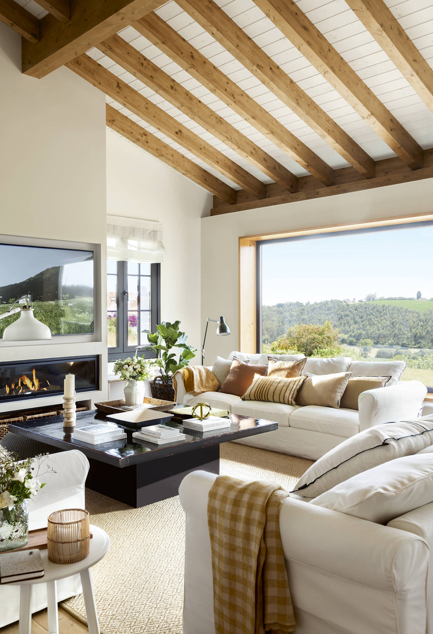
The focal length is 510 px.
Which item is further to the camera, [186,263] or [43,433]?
[186,263]

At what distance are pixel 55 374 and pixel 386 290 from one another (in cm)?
356

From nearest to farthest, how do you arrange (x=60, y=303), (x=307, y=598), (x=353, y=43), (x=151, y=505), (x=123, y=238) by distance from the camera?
(x=307, y=598)
(x=151, y=505)
(x=353, y=43)
(x=60, y=303)
(x=123, y=238)

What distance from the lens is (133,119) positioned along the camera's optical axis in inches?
228

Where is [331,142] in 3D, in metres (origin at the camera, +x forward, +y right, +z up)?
(4.99, 1.12, 1.70)

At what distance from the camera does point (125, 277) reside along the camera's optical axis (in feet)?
20.4

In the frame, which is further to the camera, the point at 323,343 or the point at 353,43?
the point at 323,343

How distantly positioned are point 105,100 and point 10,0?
1.22 meters

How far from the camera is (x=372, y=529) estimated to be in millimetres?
1356

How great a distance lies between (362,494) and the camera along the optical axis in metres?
1.45

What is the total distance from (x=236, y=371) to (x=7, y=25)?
3795mm

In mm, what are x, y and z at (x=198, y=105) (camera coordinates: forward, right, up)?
(5140, -178, 2122)

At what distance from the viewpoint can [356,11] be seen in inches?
135

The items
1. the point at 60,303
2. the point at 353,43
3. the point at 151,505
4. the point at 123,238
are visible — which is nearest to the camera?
the point at 151,505

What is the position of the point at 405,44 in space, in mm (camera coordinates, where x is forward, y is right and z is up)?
(3746, 1385, 1995)

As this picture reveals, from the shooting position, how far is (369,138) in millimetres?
5115

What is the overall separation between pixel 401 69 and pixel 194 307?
13.0 feet

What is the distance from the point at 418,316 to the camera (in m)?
5.34

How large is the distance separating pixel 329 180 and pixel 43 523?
4758mm

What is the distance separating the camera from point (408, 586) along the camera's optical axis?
1.26 m

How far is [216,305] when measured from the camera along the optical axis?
687cm

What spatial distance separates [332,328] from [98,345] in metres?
2.71

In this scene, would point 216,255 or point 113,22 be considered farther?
point 216,255
